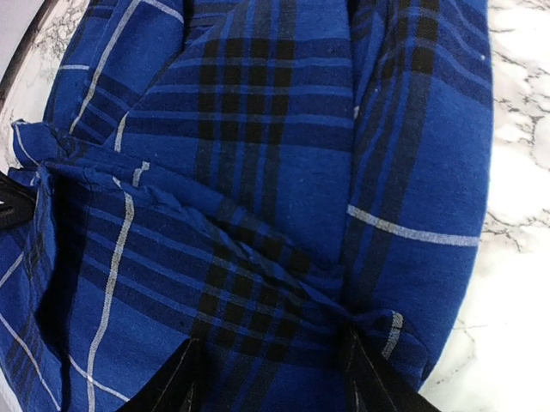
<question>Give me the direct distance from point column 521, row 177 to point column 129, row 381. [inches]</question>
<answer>Approximately 6.8 inches.</answer>
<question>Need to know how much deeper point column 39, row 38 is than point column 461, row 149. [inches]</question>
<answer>Approximately 6.7 inches.</answer>
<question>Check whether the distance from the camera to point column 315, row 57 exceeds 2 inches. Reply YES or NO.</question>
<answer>YES.</answer>
